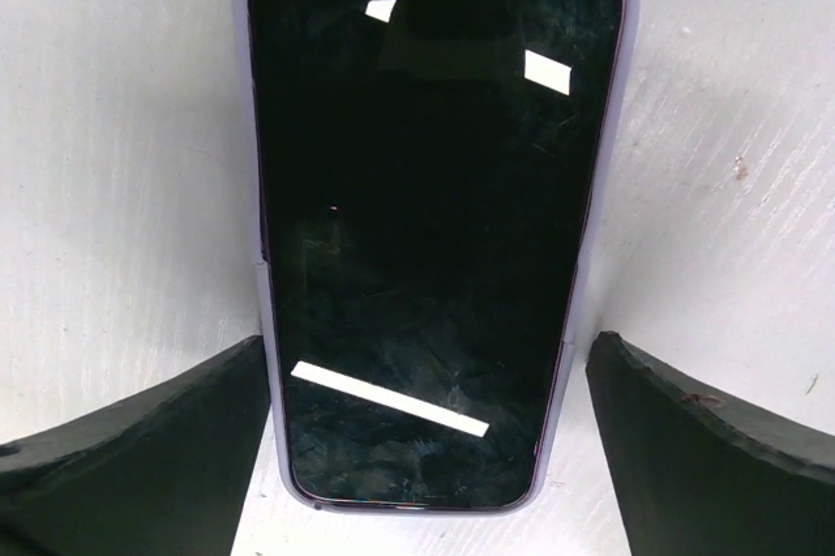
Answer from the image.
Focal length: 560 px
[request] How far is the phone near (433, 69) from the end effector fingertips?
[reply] Around 7.0 centimeters
